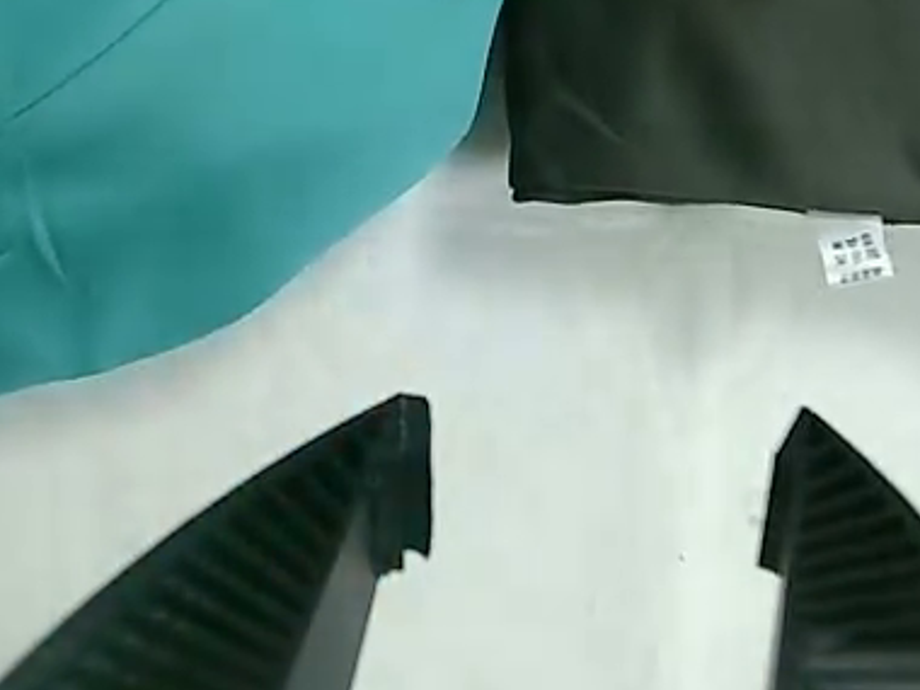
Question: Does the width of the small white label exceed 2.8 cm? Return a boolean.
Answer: false

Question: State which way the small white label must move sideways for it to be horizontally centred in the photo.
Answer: left

